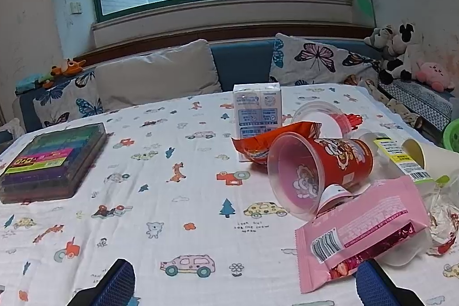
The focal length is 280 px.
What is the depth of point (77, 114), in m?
1.189
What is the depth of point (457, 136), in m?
0.430
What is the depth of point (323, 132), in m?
0.381
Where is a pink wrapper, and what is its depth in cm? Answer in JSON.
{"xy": [348, 235], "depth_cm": 20.6}
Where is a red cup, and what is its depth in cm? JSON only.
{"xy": [301, 165], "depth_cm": 31.7}
